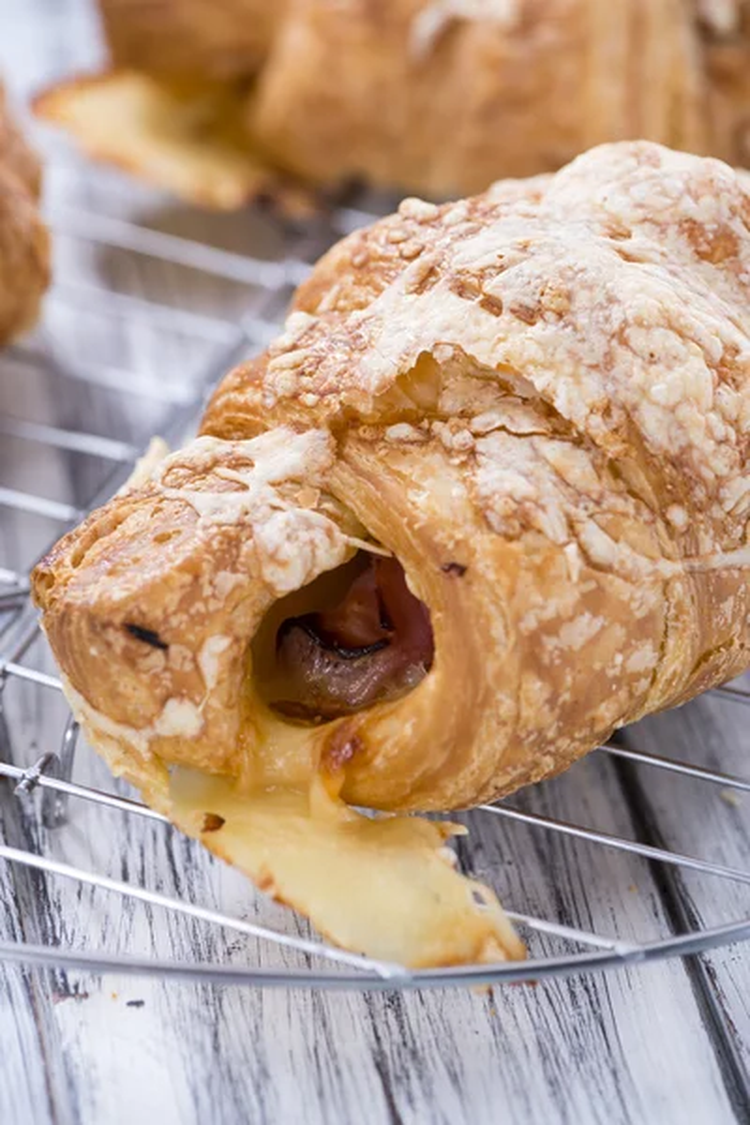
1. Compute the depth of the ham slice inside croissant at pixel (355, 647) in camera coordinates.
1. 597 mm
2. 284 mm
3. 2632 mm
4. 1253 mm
2. 284 mm
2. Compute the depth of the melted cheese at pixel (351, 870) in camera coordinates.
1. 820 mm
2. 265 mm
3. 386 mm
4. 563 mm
2. 265 mm
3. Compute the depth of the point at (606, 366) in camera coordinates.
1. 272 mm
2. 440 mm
1. 272 mm
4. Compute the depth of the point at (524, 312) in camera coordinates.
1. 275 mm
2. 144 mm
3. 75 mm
1. 275 mm
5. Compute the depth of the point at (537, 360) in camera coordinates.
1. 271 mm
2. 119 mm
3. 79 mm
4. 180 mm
1. 271 mm
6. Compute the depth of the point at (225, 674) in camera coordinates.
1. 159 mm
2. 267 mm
2. 267 mm
